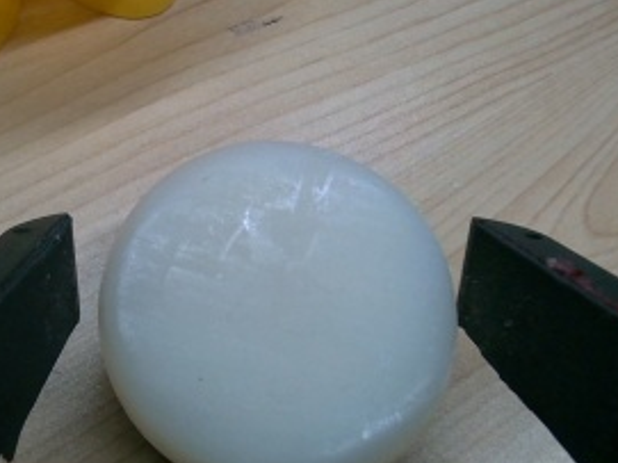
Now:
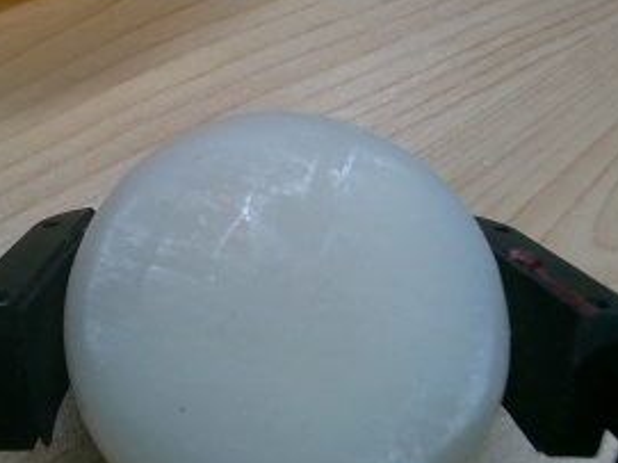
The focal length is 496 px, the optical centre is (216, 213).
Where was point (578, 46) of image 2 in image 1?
[538, 84]
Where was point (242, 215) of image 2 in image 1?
[243, 226]
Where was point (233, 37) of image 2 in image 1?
[237, 70]
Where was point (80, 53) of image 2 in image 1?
[102, 82]
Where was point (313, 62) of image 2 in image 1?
[307, 94]
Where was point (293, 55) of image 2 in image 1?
[289, 87]
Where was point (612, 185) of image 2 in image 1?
[564, 206]
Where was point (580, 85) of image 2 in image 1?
[539, 118]
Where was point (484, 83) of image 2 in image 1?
[456, 114]
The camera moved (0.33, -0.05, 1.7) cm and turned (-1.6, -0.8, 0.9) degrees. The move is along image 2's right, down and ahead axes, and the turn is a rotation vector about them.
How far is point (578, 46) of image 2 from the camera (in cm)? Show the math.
Same point in image 1: (538, 84)
Lens distortion: small
Without the rotation = (538, 84) rotated by (1.6, 0.8, -0.9) degrees = (548, 63)
Disparity in x = 548 − 578 = -30 px
Pixels from centre = 548 − 216 = 332 px
Depth = (focal length × move right − pixels from centre × move ahead) / disparity = (496 × 0.33 − 332 × 1.7) / (-30) = (163.68 − 564.4) / (-30) = -400.72 / (-30) = 13.4 cm
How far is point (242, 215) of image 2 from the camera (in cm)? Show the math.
Same point in image 1: (243, 226)
Lens distortion: small
Without the rotation = (243, 226) rotated by (1.6, 0.8, -0.9) degrees = (250, 212)
Disparity in x = 250 − 242 = 8 px, too small to triangulate
Depth by eye ≈ 7.2 cm
